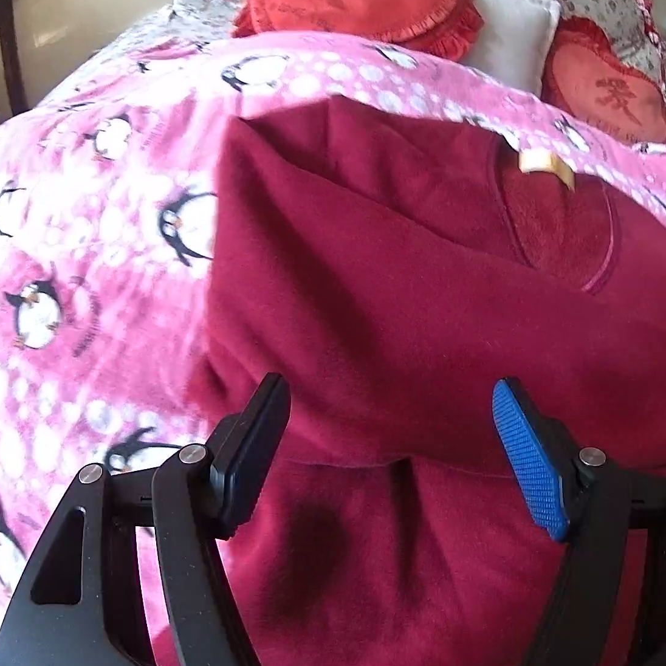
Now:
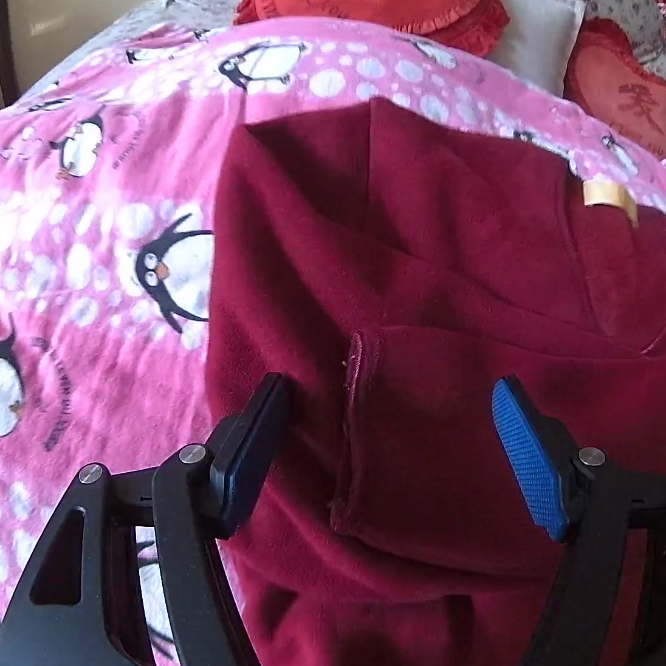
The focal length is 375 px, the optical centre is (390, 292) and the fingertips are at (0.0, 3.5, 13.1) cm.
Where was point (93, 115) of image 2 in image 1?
[119, 113]
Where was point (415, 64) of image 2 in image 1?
[378, 67]
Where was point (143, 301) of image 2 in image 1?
[162, 247]
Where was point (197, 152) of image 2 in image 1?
[204, 138]
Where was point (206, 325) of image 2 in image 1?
[210, 263]
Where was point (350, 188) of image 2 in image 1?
[315, 157]
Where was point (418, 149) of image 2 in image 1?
[365, 129]
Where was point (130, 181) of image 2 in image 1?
[154, 160]
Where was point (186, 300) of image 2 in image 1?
[195, 244]
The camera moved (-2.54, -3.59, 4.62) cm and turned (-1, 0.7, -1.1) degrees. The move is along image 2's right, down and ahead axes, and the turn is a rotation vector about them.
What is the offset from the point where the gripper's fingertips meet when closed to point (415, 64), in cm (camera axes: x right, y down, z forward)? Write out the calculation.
In image 1: (378, 67)
Lens distortion: too large to triangulate
Depth ~ 20.9 cm
Right of the camera ~ 1.7 cm
Down from the camera ~ -14.7 cm
From the fingertips = (right, down, depth) - fingertips = (1.7, -14.7, 20.9) - (0.0, 3.5, 13.1) = (1.7, -18.2, 7.8) cm
Between the fingers? no
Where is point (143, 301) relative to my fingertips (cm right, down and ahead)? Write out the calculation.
In image 1: (162, 247)
Lens distortion: too large to triangulate
Depth ~ 13.8 cm
Right of the camera ~ -10.8 cm
Down from the camera ~ 0.4 cm
From the fingertips = (right, down, depth) - fingertips = (-10.8, 0.4, 13.8) - (0.0, 3.5, 13.1) = (-10.8, -3.1, 0.7) cm
Between the fingers? no
